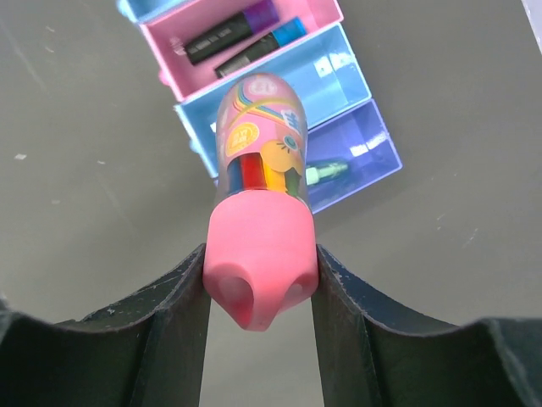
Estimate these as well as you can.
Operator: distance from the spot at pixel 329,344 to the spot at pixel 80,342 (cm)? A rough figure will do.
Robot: My estimate is 8 cm.
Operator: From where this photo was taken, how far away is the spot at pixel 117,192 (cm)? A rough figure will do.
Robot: The camera is 39 cm from the spot at pixel 117,192.
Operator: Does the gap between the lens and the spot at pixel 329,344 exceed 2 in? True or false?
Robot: true
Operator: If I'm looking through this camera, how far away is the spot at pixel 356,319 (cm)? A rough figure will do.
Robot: The spot at pixel 356,319 sits about 7 cm away.
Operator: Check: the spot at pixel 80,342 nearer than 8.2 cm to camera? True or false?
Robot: true
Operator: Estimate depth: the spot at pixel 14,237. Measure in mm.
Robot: About 389 mm.
